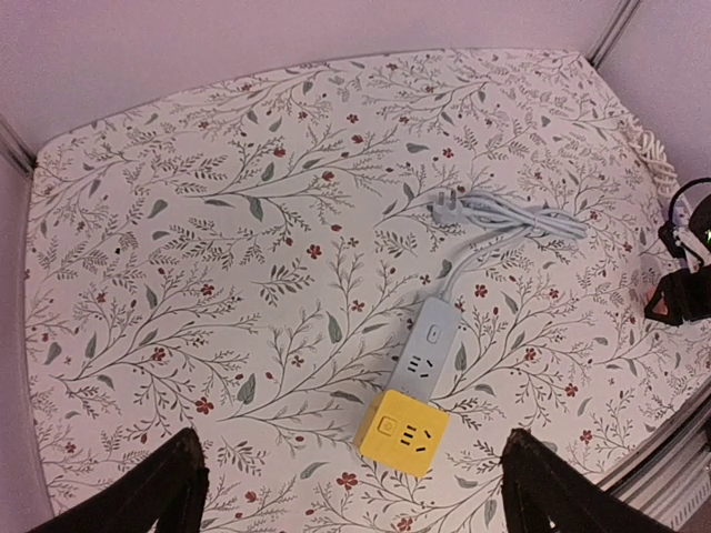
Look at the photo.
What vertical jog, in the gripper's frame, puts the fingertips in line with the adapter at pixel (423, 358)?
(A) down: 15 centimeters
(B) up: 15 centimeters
(A) down: 15 centimeters

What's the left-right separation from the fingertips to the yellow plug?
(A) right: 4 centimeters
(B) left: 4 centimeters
(A) right: 4 centimeters

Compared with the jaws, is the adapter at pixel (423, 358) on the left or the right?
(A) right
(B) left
(A) right

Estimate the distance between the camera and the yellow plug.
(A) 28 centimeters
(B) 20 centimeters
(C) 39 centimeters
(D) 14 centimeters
(A) 28 centimeters

